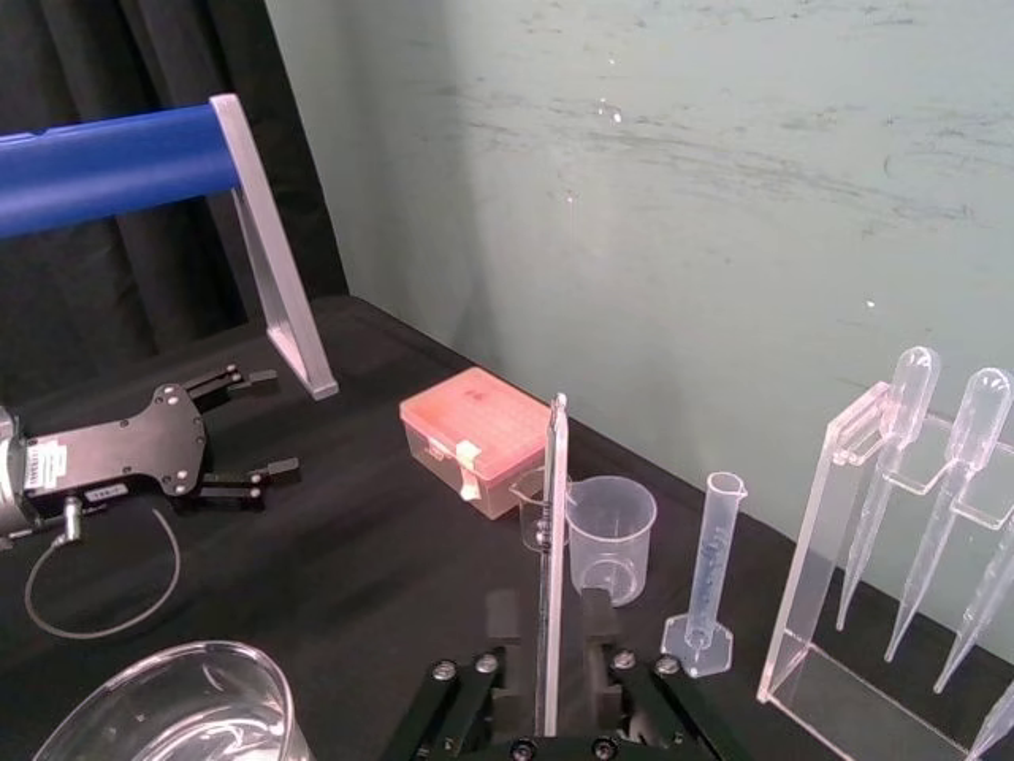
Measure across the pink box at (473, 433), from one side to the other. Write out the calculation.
Actual size ~ 9.4 cm
Edge pixels: (441, 477), (511, 385)
Size in pixels = sqrt((511 - 441)**2 + (477 - 385)**2) = 116 px
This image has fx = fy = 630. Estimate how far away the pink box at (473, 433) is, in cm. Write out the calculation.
Distance from the camera = focal length * actual size / size in pixels = 630 * 9.4 / 116 = 51.1 cm
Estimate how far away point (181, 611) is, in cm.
42.6
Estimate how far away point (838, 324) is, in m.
0.616
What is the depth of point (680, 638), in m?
0.373
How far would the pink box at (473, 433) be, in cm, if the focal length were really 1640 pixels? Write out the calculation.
Distance from the camera = focal length * actual size / size in pixels = 1640 * 9.4 / 116 = 132.9 cm
